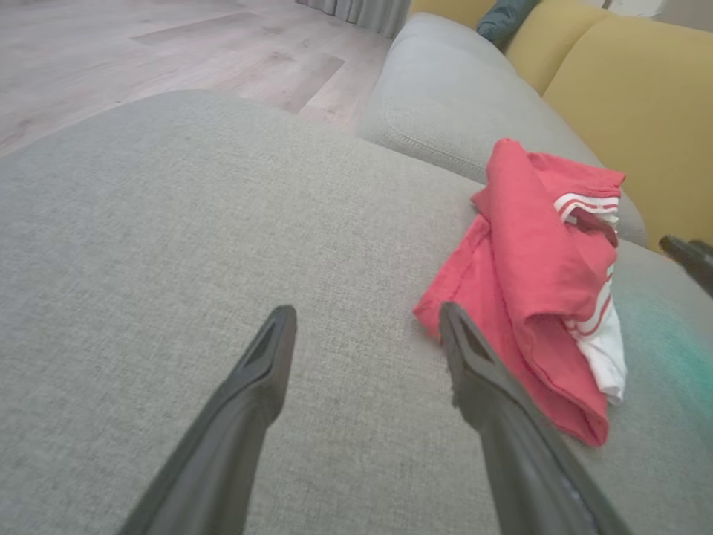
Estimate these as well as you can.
Operator: Give me the difference in range between the spot at (596, 191) and the spot at (247, 380), the first being farther. Measure in cm. Just the number.
Robot: 23.8
Operator: depth check: the spot at (153, 55) vs the spot at (219, 203), which is farther
Robot: spot at (153, 55)
Operator: Determine whether the spot at (122, 137) is positioned at a distance of less than 10 cm from the camera.
Robot: no
Operator: Give me the depth of the spot at (664, 283). Measure in cm. Just the number.
Robot: 38.6
Operator: how far the spot at (122, 137) from the spot at (642, 326)
Measure in cm. Just the number.
Robot: 45.5
